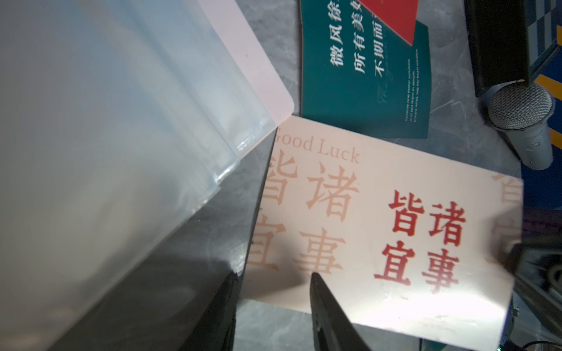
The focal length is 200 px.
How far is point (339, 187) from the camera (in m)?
0.11
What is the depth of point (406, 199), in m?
0.11
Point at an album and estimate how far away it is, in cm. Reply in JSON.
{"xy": [265, 75], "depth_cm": 10.2}
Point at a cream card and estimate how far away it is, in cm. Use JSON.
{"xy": [380, 197], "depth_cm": 10.9}
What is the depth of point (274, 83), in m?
0.10
